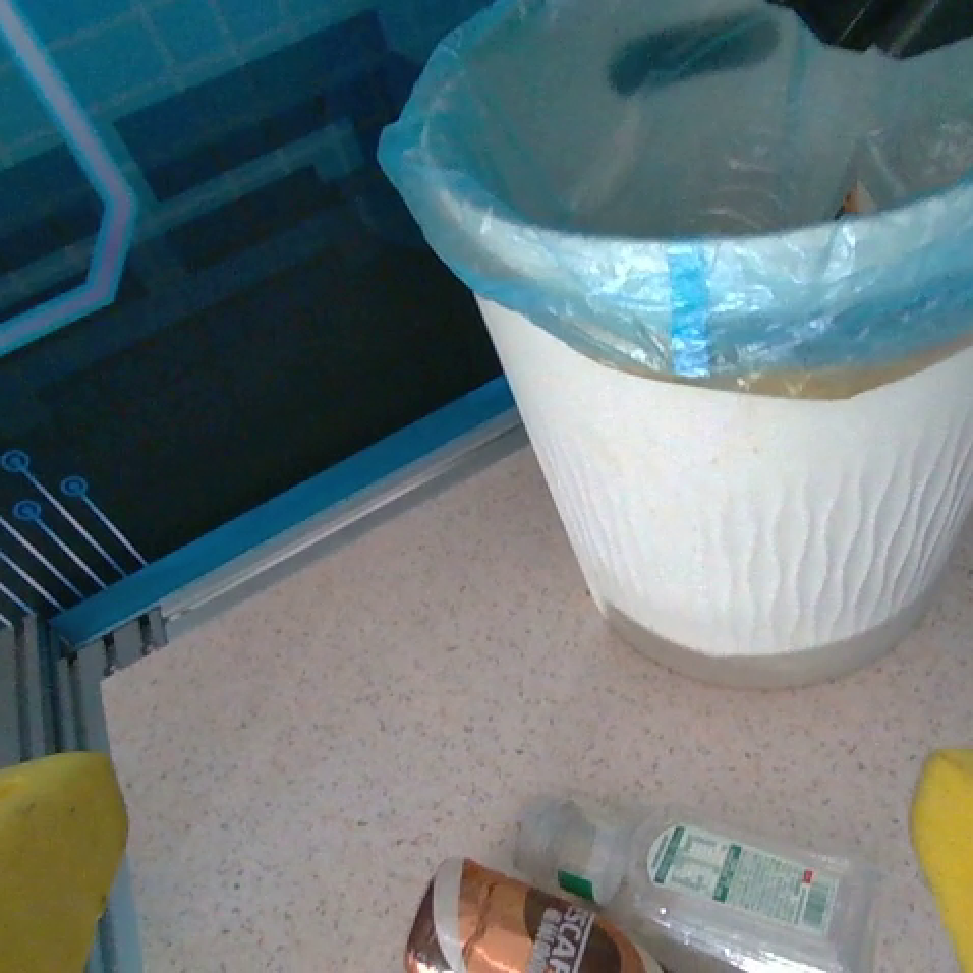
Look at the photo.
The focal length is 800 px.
pre-approach end effector alignment for the white-and-green label near x=737, y=888 (centimeters; use signs: + is right and down): [9, 22]
jaw tip to the white blue-bagged bin near x=768, y=509 distance (centimeters): 25
